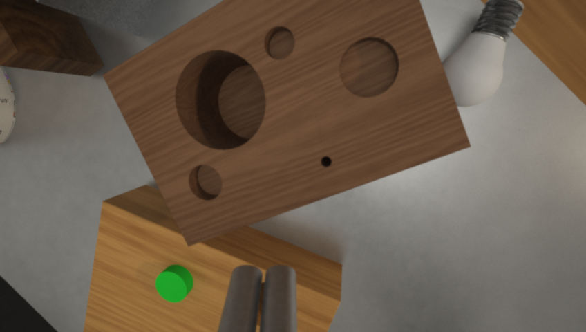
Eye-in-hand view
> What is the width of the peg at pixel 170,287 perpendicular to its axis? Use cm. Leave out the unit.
2
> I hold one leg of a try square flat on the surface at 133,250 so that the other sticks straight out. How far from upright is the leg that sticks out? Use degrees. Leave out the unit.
0
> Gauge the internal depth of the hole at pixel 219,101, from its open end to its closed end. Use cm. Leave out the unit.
4
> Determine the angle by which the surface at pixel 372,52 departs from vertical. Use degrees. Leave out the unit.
90
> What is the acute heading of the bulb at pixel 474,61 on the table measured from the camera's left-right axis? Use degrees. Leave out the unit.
69
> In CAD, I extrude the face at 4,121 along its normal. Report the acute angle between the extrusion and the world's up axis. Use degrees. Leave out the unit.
87
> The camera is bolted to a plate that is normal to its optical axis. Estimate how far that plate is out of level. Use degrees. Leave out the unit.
16
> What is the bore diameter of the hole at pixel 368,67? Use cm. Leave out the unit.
2
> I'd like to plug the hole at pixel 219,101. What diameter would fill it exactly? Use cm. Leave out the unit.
4
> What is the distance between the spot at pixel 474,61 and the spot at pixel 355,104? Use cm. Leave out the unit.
7
